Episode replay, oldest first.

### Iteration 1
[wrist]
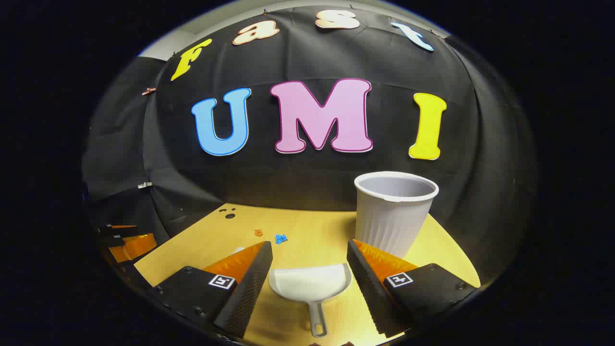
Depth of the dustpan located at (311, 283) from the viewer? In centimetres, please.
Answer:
29.4 cm
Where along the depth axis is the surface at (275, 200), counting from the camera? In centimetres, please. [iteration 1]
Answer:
68.2 cm

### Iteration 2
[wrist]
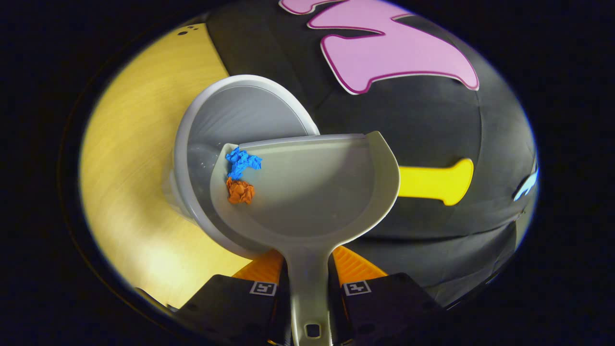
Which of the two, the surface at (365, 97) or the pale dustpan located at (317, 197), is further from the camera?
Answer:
the surface at (365, 97)
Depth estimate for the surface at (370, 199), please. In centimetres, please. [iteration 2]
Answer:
15.0 cm
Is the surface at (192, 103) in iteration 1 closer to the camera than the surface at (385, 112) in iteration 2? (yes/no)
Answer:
no
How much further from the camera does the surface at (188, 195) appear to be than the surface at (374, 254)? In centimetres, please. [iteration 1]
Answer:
55.9 cm
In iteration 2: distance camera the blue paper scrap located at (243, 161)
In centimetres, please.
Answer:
17.3 cm
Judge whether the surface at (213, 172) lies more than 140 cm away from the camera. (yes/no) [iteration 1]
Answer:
no
